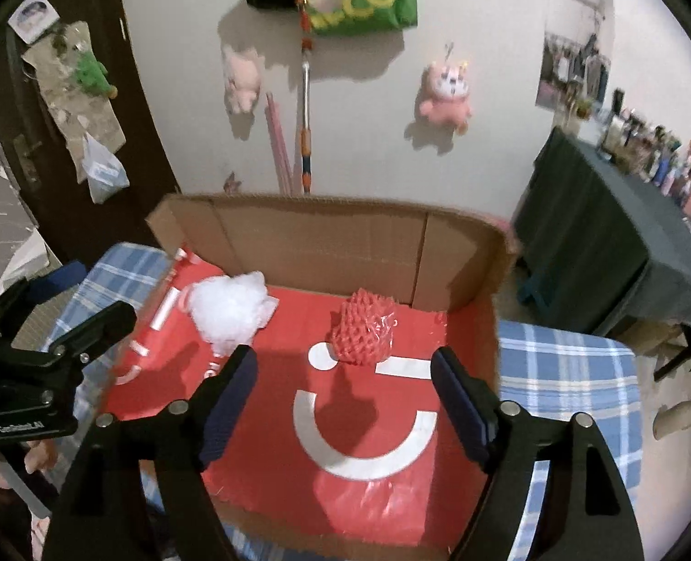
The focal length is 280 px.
**Question:** Under 47 inches from the camera, the spot at x=583, y=242?
Options: No | Yes
**Answer:** Yes

**Question:** Work out how far the spot at x=273, y=157 is from the camera's viewpoint.
Options: 20.9 inches | 45.8 inches | 9.5 inches
**Answer:** 45.8 inches

**Question:** How far away does the spot at x=285, y=41 sit from the point where this was shot?
Options: 28.6 inches | 16.6 inches
**Answer:** 28.6 inches

